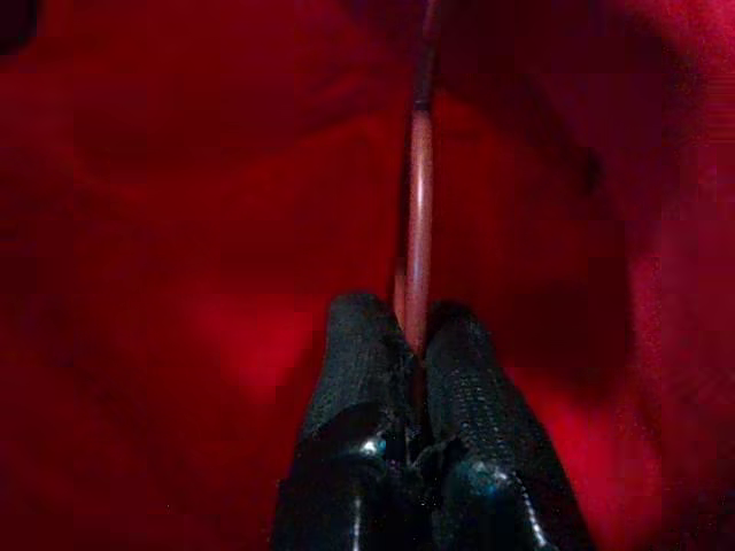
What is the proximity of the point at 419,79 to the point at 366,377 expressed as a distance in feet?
0.214

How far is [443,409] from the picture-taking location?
0.066 metres

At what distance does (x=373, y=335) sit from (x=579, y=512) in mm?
36

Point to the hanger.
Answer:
[418, 172]

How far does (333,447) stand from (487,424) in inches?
0.80

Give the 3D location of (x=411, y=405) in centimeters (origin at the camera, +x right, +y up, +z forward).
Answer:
(0.7, -2.0, 6.8)

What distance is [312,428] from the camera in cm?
6.3

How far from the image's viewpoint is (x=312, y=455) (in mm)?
60

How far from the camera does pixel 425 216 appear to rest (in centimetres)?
9.4

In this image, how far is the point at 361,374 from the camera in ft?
0.221

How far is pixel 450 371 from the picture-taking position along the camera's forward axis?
71 mm

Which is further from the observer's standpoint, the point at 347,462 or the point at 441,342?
the point at 441,342

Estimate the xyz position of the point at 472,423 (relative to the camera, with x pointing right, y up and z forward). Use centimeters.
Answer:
(1.4, -2.0, 6.2)

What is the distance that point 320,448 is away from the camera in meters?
0.060

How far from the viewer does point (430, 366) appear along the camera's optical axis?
77mm
